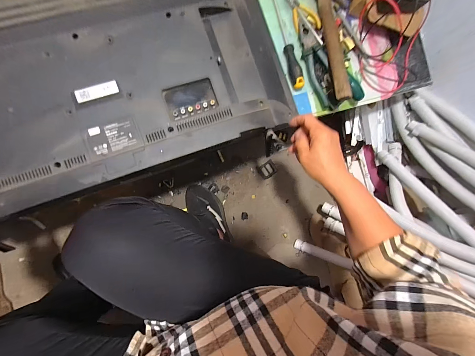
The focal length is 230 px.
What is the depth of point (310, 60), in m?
0.49
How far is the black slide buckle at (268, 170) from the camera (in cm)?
79.9
